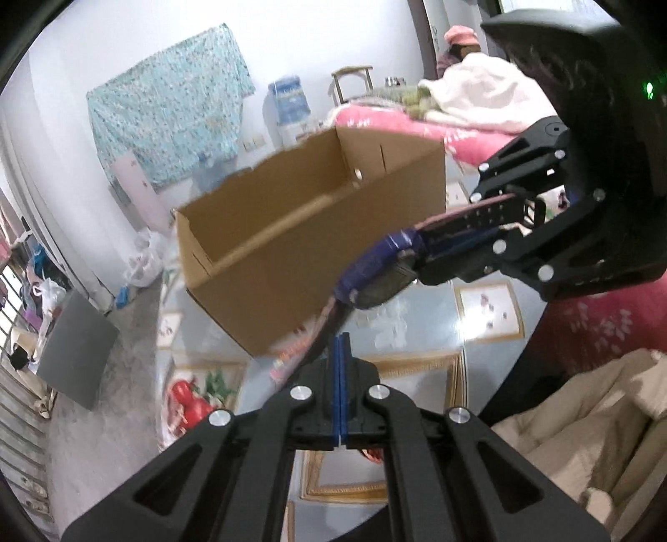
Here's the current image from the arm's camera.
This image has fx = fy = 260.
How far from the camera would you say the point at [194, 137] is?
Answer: 1.52 meters
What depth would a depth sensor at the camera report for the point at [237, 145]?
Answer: 1.71 meters
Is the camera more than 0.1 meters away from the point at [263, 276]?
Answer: Yes
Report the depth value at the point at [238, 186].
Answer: 0.36 meters
